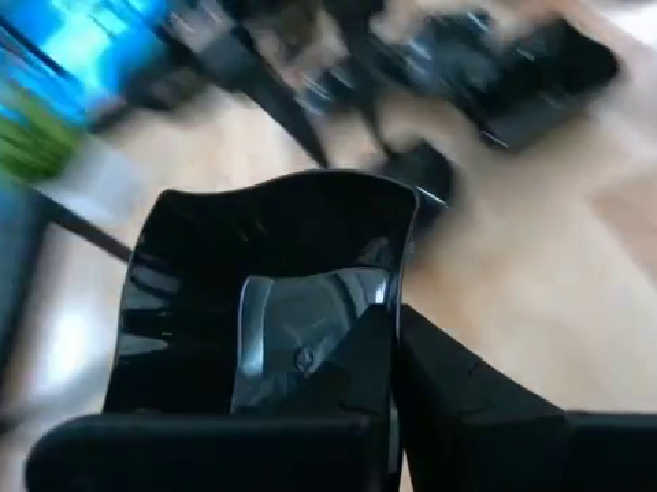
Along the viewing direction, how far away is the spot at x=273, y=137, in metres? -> About 0.448 m from the camera.
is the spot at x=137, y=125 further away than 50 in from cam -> No.
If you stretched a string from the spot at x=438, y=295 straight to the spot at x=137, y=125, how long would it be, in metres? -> ~0.557 m
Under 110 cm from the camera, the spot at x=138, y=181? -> Yes.
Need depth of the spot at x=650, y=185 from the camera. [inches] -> Its depth is about 9.0 in.
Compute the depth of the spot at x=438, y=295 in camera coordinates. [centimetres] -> Its depth is about 25.9 cm.
